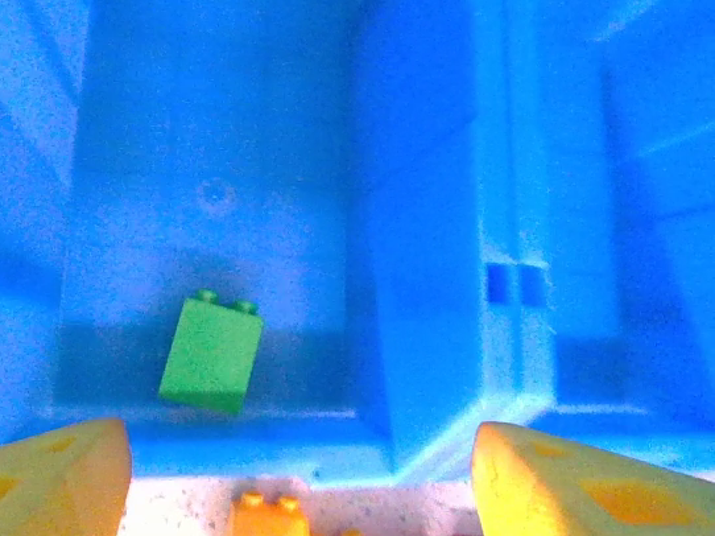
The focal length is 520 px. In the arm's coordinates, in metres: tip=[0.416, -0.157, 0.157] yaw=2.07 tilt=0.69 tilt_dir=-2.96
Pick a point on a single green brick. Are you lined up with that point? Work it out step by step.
Single green brick: at (211, 351)
Spot straight below the gripper: (231, 399)
Error right in the picture ~ -0.008 m
Error up in the picture ~ 0.018 m
Picture right, in the arm's axes = (cos(yaw), sin(yaw)) = (cos(2.07), sin(2.07)) = (-0.479, 0.878)
Picture up, in the arm's axes = (-sin(yaw), cos(yaw)) = (-0.878, -0.479)
Move = error right * picture right + error up * picture up = -0.008 * (-0.479, 0.878) + 0.018 * (-0.878, -0.479) = (-0.012, -0.016) m
Goal = tip + move = (0.416, -0.157) + (-0.012, -0.016) = (0.404, -0.173) m
Distance to move = sqrt((-0.012)**2 + (-0.016)**2) = 0.02000 m
Lined up (within 0.02 m)? 0.02000 >= 0.02, so no
